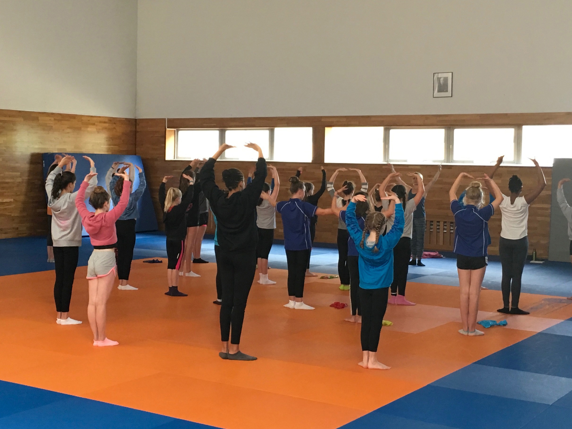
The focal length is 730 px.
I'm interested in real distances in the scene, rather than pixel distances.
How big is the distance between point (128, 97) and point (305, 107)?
237 inches

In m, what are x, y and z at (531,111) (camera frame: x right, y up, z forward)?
(5.68, 2.40, 17.23)

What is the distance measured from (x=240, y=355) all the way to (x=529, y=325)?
4380mm

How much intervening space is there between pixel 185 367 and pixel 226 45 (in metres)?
15.2

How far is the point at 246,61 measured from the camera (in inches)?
824

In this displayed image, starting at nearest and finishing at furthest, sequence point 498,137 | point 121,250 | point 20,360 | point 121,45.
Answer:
point 20,360 → point 121,250 → point 498,137 → point 121,45

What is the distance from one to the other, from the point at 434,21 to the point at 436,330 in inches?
425

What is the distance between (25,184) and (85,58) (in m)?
4.20

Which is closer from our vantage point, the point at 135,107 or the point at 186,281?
the point at 186,281

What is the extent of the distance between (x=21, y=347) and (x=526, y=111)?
1318 centimetres

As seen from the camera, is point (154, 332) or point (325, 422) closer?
point (325, 422)

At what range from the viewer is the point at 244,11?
2084cm

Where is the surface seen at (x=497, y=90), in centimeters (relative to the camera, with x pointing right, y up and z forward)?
(500, 293, 1759)

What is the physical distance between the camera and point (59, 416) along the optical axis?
5888 millimetres

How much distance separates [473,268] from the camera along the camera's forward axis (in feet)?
29.9

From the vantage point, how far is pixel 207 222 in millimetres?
14721

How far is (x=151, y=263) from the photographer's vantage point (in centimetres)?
1518

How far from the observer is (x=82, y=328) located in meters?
9.03

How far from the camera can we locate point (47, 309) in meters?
10.2

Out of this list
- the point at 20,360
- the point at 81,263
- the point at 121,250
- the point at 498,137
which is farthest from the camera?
the point at 498,137

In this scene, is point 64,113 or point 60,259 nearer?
point 60,259

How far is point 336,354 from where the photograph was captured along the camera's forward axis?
8.18 m

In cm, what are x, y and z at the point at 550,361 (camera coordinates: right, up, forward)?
(289, -161, 814)
